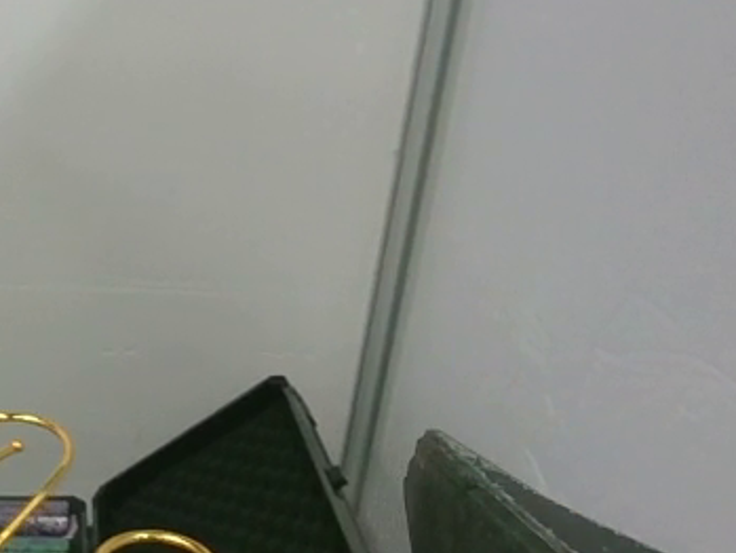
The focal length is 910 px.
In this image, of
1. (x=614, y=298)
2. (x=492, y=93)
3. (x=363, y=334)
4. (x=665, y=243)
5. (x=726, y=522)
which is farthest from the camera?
(x=363, y=334)

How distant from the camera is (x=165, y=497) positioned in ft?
2.478

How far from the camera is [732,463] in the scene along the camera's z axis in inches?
17.74

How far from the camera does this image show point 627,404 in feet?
1.740

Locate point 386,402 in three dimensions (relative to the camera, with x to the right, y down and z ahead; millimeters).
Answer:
(15, 119, 873)

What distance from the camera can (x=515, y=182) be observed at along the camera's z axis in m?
0.664

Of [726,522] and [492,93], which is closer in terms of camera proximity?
[726,522]

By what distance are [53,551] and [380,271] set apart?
378 millimetres

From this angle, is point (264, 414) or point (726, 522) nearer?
point (726, 522)

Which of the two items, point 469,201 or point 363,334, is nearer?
point 469,201

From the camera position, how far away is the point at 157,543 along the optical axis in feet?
2.331

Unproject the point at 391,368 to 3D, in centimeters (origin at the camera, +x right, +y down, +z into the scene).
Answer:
(1.8, 8.6, 86.1)

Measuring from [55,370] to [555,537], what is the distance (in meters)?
0.761

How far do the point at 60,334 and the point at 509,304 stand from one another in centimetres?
39.1

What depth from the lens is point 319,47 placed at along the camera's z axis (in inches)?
29.97

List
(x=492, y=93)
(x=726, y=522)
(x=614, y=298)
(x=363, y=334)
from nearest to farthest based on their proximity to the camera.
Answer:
(x=726, y=522) → (x=614, y=298) → (x=492, y=93) → (x=363, y=334)

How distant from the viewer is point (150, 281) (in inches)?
31.23

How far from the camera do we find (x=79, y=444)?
0.831m

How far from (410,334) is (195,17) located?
12.74 inches

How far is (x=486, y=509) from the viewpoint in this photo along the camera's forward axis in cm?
11.3

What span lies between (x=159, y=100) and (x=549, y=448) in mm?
404

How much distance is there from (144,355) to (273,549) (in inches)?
9.90

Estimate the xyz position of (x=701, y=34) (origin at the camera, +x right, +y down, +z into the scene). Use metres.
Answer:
(0.158, -0.116, 0.492)
